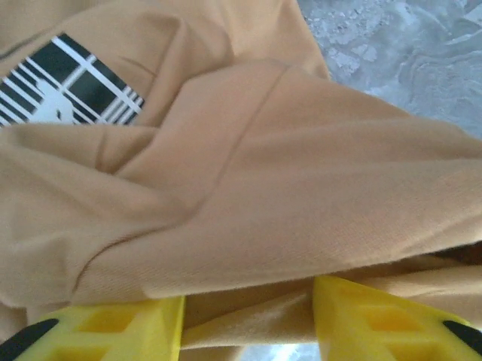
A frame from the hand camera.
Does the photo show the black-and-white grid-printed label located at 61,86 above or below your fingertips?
Above.
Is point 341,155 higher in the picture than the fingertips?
Yes.
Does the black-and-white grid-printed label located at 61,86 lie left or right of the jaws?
Left.
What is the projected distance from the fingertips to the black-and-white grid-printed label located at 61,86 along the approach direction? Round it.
Around 4 cm.
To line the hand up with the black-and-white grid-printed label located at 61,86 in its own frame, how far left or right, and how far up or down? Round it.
7 cm to the left / 6 cm up.
